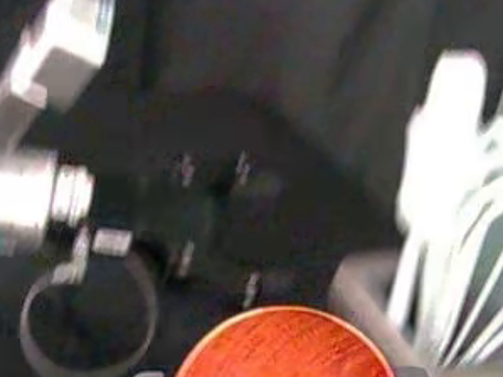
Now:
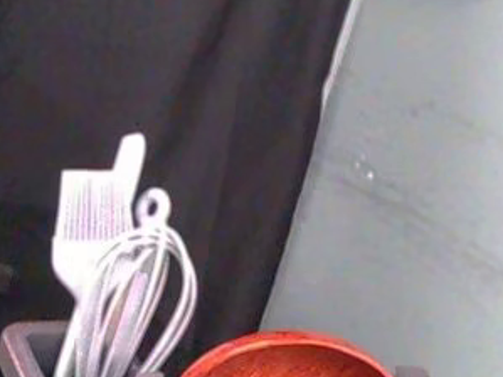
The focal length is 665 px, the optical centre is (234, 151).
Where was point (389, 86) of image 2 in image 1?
out of view
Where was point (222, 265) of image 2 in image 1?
hidden
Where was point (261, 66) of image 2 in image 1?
out of view
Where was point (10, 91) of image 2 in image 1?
out of view
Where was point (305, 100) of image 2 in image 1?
out of view
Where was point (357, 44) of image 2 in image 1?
out of view
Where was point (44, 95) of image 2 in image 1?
out of view
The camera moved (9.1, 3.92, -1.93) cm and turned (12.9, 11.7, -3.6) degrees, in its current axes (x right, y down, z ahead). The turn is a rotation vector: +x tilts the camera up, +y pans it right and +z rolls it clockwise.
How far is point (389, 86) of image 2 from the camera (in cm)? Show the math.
Same point in image 1: out of view, so can't triangulate
Depth ~ 88.3 cm
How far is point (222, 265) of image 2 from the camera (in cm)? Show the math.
Same point in image 1: hidden, so can't triangulate
Depth ~ 100.3 cm
